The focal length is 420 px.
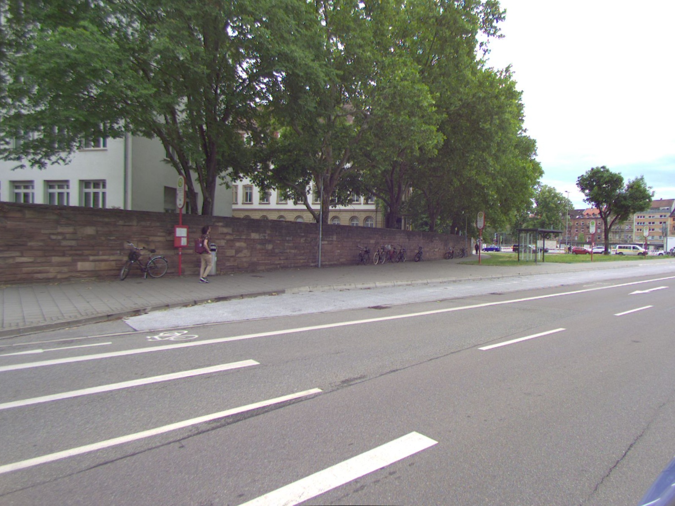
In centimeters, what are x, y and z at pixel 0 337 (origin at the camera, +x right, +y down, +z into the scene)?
(-551, 133, 708)

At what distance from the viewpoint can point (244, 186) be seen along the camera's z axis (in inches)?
2625

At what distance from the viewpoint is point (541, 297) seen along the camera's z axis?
1345 centimetres

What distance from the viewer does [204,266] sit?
14084mm

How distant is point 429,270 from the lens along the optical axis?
2100 cm

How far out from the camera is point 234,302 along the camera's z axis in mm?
11260

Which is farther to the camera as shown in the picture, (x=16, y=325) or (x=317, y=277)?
(x=317, y=277)

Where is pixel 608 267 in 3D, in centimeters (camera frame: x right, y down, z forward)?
(1982, 103, 2998)

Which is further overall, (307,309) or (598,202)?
(598,202)

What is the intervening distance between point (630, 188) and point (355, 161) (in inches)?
1820

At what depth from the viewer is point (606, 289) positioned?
637 inches

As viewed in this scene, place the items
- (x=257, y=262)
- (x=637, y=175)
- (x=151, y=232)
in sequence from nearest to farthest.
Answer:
(x=151, y=232), (x=257, y=262), (x=637, y=175)

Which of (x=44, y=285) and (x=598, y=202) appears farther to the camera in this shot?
(x=598, y=202)

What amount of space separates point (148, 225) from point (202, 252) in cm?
254

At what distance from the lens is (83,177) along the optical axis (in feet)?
74.1

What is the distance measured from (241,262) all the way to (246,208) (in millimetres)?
50042

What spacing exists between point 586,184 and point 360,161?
145 feet

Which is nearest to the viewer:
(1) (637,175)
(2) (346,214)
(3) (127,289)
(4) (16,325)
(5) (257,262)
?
(4) (16,325)

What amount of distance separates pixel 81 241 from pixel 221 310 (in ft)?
20.7

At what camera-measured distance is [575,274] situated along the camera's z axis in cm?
2404

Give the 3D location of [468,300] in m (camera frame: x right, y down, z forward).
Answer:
(4.08, 1.40, 12.89)

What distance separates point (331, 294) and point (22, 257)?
893cm

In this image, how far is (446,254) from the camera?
38.4 m
